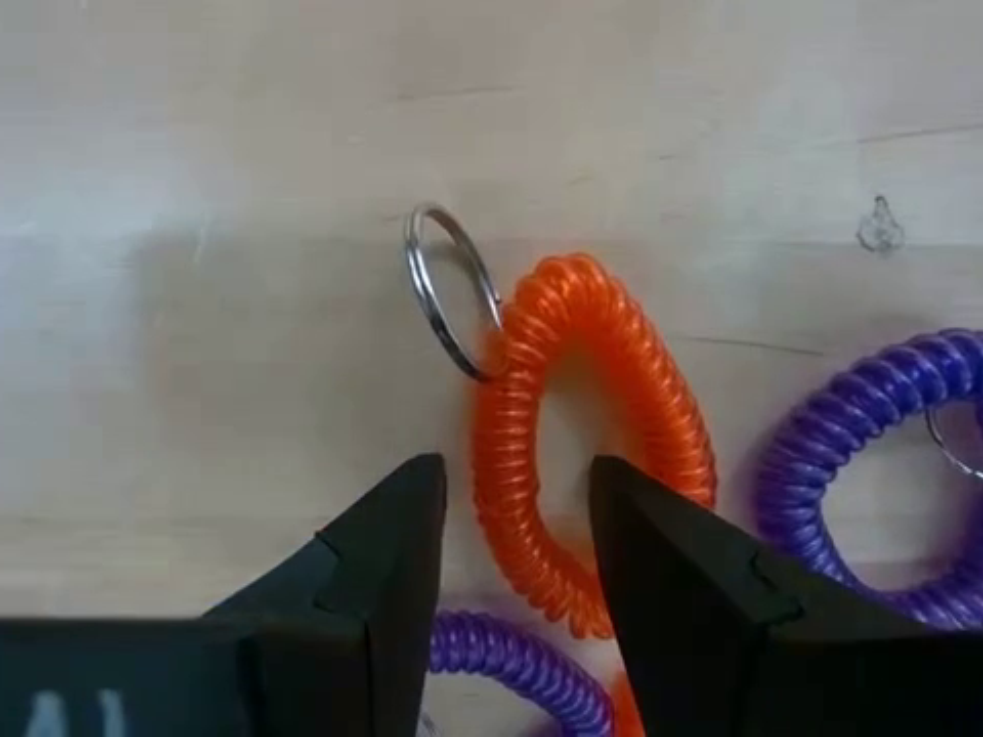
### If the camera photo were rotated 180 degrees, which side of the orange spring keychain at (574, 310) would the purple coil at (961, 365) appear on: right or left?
left

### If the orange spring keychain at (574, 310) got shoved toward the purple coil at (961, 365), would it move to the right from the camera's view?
yes

